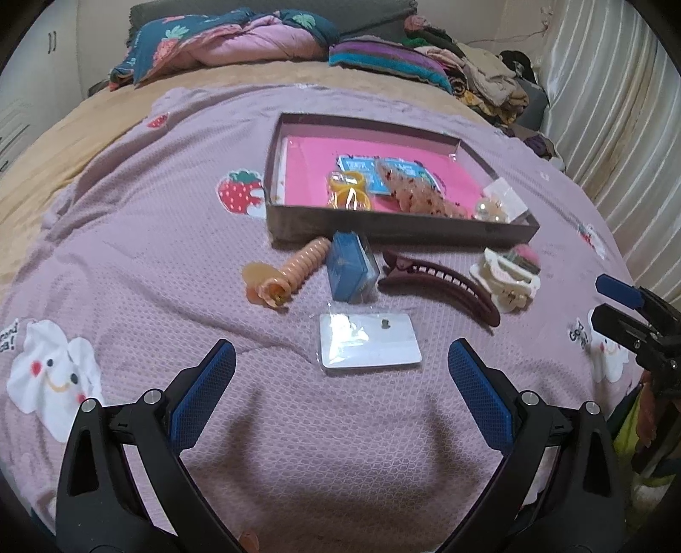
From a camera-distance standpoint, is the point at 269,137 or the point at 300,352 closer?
the point at 300,352

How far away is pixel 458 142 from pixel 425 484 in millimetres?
469

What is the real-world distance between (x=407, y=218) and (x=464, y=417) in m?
0.156

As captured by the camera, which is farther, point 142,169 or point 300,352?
point 142,169

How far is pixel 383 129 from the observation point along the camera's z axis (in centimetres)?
35.8

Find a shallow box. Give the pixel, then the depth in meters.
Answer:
(383, 226), 0.208 meters

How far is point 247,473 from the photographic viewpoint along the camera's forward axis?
104mm

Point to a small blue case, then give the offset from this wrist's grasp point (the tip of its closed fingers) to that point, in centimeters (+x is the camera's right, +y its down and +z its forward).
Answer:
[351, 272], offset (0.8, -3.4, 3.9)

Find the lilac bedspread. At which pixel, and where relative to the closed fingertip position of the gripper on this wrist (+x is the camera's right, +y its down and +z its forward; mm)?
(128, 264), offset (-176, -40, 36)

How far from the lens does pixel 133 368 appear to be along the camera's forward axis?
12.3 cm

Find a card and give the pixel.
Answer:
[512, 198]

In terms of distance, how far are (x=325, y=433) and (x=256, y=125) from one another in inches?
15.63

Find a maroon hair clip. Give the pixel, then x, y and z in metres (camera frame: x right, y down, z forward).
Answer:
(443, 283), at (0.078, 0.009, 0.187)

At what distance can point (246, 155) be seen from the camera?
0.942ft

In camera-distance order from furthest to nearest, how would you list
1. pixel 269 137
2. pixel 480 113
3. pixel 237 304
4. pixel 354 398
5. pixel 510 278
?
pixel 480 113, pixel 269 137, pixel 510 278, pixel 237 304, pixel 354 398

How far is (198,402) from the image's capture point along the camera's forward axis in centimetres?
7.2

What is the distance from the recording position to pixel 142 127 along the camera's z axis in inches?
10.99

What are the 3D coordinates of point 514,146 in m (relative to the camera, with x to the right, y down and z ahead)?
(0.494, -0.351, 0.558)

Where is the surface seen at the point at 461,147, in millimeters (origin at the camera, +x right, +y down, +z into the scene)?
(208, -212, 379)

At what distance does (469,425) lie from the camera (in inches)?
5.44

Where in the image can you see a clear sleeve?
(368, 345)

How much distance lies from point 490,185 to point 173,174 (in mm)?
408

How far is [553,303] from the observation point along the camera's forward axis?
218 millimetres
